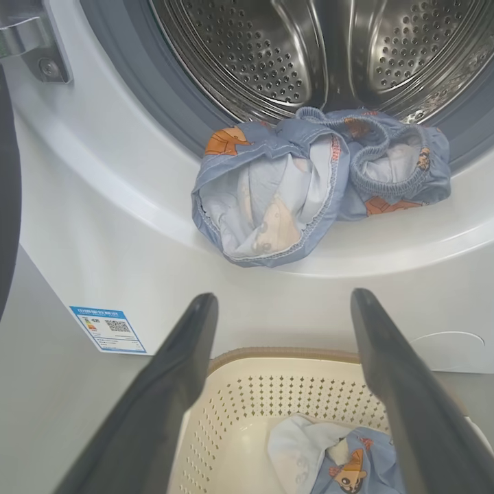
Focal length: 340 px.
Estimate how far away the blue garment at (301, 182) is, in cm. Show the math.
Real span ≈ 20.4 cm
Endpoints: (193, 211), (448, 145)
Apparent span = √((448 − 193)² + (211 − 145)²) = 263 px
Depth = focal length × real span / apparent span = 340 × 20.4 / 263 = 26.4 cm
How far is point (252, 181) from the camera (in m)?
0.27
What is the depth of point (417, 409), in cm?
6.4
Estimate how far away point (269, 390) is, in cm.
40.2
